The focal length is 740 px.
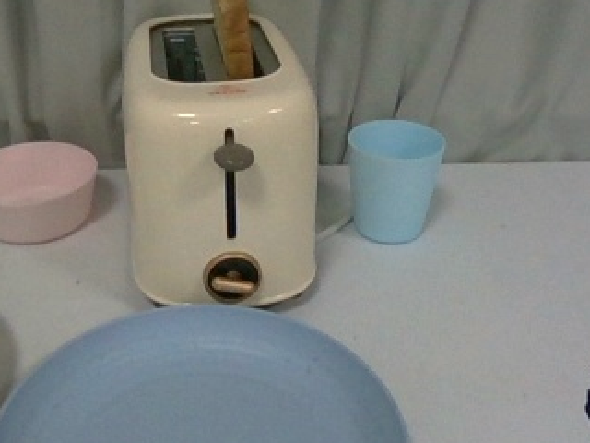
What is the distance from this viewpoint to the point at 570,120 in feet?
2.368

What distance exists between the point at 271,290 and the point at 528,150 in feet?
1.136

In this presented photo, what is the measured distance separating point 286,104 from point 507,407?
230mm

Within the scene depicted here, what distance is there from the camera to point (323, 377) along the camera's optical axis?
46.0 centimetres

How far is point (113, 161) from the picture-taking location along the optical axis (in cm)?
69.3

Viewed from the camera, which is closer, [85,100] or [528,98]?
[85,100]

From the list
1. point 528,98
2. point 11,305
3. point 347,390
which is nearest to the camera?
point 347,390

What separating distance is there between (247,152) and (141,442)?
0.596 ft

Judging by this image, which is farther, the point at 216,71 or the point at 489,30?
the point at 489,30

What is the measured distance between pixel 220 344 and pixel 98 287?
0.123 m

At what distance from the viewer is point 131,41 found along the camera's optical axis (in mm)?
578

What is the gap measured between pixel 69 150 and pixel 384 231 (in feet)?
0.943

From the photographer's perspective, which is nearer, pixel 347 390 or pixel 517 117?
pixel 347 390

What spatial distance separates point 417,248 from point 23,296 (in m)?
0.315

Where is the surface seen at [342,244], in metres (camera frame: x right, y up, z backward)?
(0.037, -0.019, -0.612)

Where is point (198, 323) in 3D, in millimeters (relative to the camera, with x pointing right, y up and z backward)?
(-65, -68, -484)

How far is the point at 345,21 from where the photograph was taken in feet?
2.092

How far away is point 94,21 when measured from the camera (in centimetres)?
60.9

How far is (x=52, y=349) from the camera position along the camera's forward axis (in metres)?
0.488

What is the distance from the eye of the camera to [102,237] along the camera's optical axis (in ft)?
1.986

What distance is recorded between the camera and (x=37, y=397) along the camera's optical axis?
42.0 cm

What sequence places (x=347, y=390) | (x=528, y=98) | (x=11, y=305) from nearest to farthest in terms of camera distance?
(x=347, y=390), (x=11, y=305), (x=528, y=98)

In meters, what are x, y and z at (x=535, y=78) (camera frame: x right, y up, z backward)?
(0.215, 0.130, -0.693)
